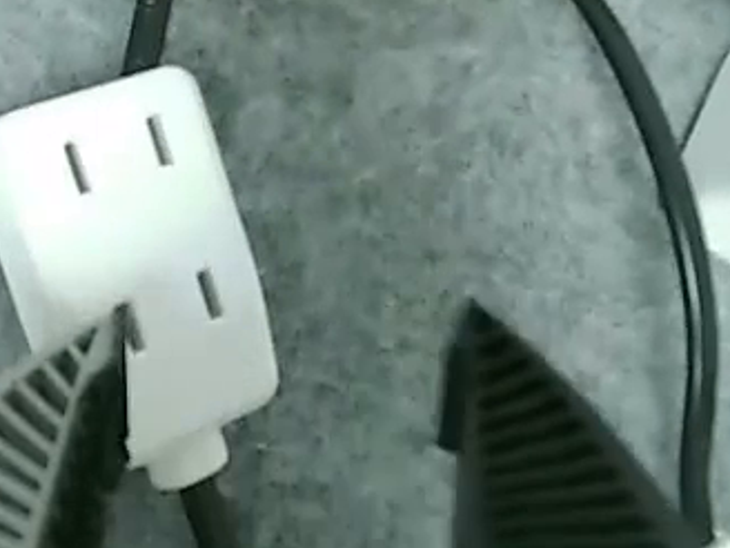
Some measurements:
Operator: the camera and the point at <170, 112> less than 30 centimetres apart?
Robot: Yes.
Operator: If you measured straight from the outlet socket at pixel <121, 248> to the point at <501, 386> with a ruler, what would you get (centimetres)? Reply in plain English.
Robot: The estimated distance from the point at <501, 386> to the outlet socket at pixel <121, 248> is 5.7 centimetres.
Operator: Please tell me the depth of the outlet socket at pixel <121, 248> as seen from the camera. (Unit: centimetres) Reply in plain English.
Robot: The range from the camera to the outlet socket at pixel <121, 248> is 14.1 centimetres.
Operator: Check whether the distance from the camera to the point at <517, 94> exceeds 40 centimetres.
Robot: No.
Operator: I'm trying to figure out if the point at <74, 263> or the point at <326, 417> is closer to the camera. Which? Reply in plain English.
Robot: Comparing the point at <74, 263> and the point at <326, 417>, the smaller distance from the camera belongs to the point at <74, 263>.
